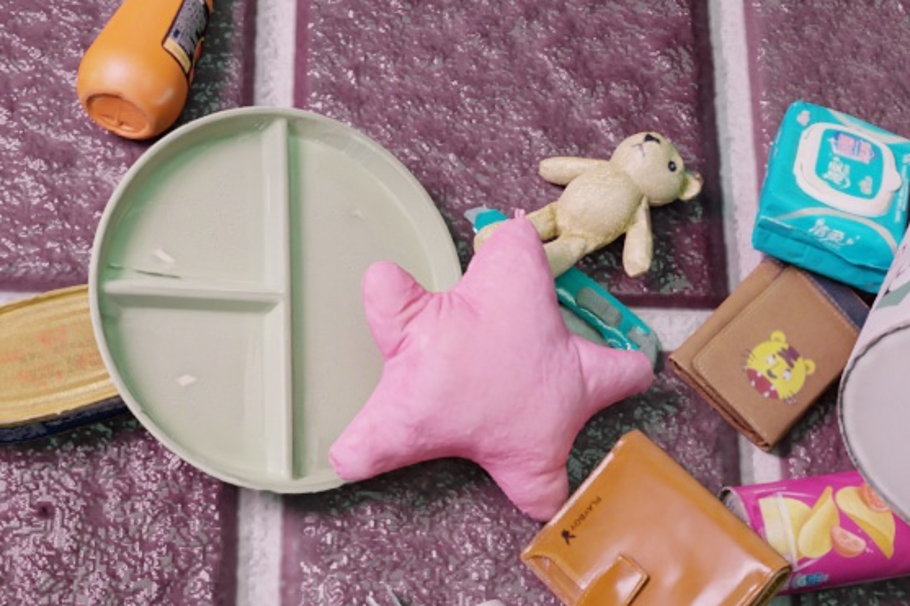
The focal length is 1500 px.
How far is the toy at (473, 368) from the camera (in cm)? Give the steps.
Edges: (330, 461), (652, 364)
True size ≈ 19.7 cm
Size in the image = √((652 - 330)² + (461 - 364)²) = 336 px
Depth = focal length · true size / size in the image = 1500 · 19.7 / 336 = 87.9 cm
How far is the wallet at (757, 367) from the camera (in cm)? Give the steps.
Edges: (851, 287), (726, 421)
True size ≈ 11.6 cm
Size in the image = √((851 - 726)² + (421 - 287)²) = 183 px
Depth = focal length · true size / size in the image = 1500 · 11.6 / 183 = 95.1 cm
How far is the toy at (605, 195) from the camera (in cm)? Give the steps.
Edges: (541, 177), (701, 177)
True size ≈ 10.1 cm
Size in the image = 701 - 541 = 160 px
Depth = focal length · true size / size in the image = 1500 · 10.1 / 160 = 94.7 cm
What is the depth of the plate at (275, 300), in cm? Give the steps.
Edges: (358, 130), (173, 453)
True size ≈ 22.0 cm
Size in the image = √((358 - 173)² + (453 - 130)²) = 372 px
Depth = focal length · true size / size in the image = 1500 · 22.0 / 372 = 88.7 cm
